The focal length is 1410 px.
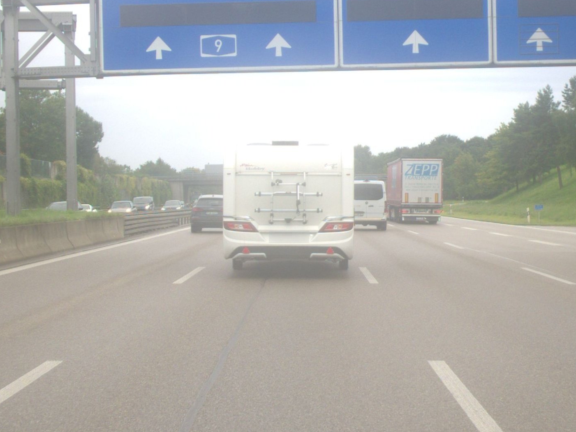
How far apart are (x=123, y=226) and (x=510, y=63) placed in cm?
1531

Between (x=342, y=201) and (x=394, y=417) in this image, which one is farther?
(x=342, y=201)

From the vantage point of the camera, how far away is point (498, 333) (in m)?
15.7

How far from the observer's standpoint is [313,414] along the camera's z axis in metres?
10.0

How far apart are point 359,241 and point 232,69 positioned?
17.2 m

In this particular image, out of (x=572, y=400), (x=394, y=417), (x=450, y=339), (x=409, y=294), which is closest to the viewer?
(x=394, y=417)

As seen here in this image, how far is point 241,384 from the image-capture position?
11551mm

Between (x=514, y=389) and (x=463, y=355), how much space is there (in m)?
2.43

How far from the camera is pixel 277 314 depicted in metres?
18.4

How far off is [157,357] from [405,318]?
4.99 metres

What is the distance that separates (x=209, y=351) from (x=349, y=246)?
11.0 m

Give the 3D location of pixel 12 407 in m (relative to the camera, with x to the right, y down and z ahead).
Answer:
(-2.00, 1.38, 10.32)

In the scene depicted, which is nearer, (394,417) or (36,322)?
(394,417)

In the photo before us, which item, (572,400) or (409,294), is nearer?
(572,400)

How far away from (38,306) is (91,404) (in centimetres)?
906

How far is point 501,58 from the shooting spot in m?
40.6

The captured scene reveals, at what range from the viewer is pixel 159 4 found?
135 feet

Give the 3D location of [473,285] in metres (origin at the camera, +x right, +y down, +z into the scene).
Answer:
(3.22, 1.19, 24.44)

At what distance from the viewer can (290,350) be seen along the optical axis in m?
14.2

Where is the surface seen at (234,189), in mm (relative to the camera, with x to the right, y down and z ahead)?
(-938, -459, 24930)

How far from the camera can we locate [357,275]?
2734cm

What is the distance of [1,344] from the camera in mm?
14527

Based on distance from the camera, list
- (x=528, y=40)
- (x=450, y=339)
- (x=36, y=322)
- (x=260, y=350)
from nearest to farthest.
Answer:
1. (x=260, y=350)
2. (x=450, y=339)
3. (x=36, y=322)
4. (x=528, y=40)
